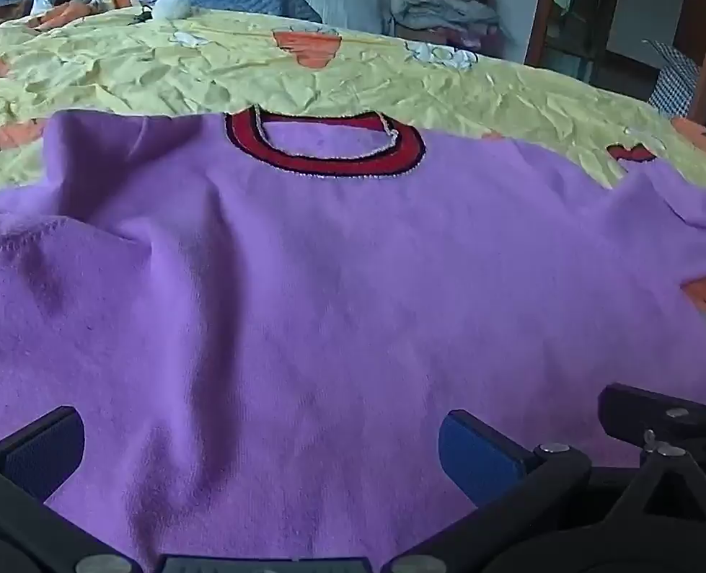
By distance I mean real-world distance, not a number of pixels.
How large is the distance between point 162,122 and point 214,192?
8.2cm

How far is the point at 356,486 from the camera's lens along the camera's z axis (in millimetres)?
217

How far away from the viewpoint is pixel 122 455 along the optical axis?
0.674 feet

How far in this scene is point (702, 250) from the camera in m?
0.395

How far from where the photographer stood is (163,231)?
0.287 meters

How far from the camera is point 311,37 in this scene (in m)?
0.684

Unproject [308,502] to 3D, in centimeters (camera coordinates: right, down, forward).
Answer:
(-1.6, 8.7, 20.8)

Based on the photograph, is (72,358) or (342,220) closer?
(72,358)

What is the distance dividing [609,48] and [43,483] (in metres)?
4.273

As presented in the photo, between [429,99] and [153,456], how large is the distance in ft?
1.603

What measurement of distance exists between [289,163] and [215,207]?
8.4cm

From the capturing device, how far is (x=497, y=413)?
253 mm

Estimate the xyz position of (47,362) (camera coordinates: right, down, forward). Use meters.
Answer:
(-0.148, 0.038, 0.233)

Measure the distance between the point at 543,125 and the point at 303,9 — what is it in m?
0.645

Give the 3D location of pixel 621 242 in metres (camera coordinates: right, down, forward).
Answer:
(0.212, -0.034, 0.388)

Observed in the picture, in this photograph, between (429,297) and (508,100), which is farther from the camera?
(508,100)

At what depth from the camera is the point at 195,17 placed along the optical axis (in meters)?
0.723

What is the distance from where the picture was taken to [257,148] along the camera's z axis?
413mm

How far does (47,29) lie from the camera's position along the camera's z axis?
26.07 inches

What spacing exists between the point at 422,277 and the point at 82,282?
0.638 ft

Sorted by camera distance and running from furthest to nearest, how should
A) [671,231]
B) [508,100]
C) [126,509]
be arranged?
[508,100], [671,231], [126,509]

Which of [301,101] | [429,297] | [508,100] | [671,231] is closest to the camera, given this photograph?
[429,297]
